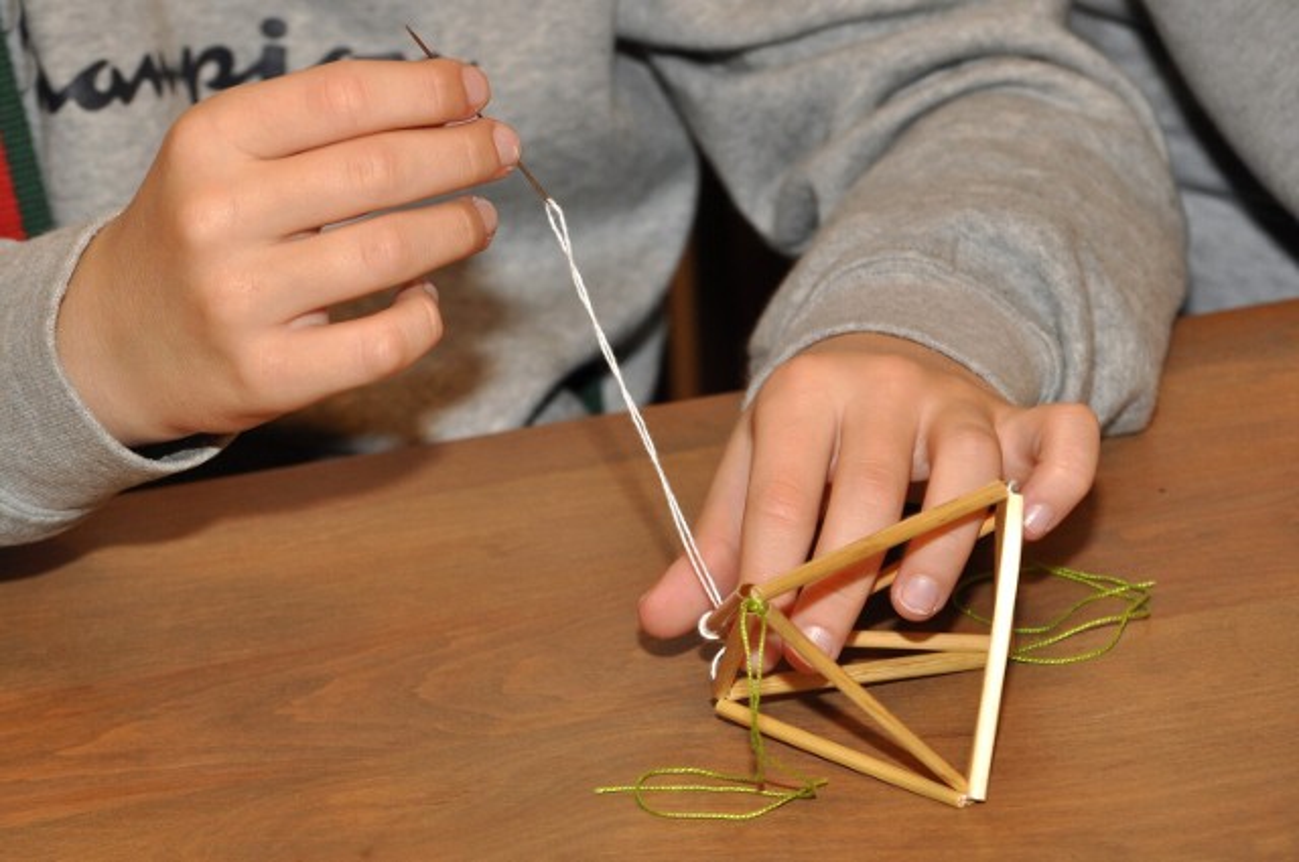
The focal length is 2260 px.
Depth to the straw stick seen at x=995, y=648, please. 52.6 centimetres
Length of the straw stick seen at x=995, y=648? 7.1 centimetres
